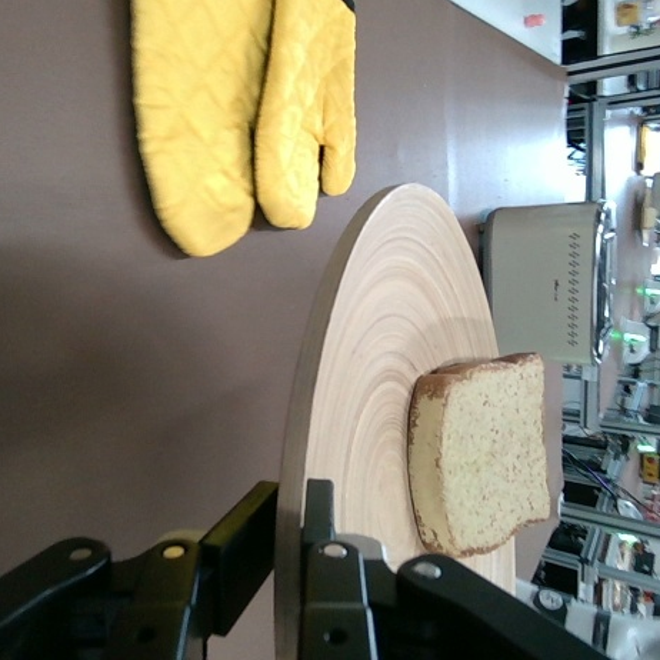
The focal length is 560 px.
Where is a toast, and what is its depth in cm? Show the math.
Location: (482, 455)
Endpoints: (474, 360), (480, 553)
Size in the image = sqrt((480 - 474)^2 + (553 - 360)^2) = 193 px
Actual size ≈ 10.4 cm
Distance = focal length * actual size / size in the image = 560 * 10.4 / 193 = 30.2 cm
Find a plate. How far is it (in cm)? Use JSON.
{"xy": [389, 332], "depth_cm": 24.8}
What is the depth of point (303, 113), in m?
0.437
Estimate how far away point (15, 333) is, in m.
0.292
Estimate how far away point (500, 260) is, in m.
0.862
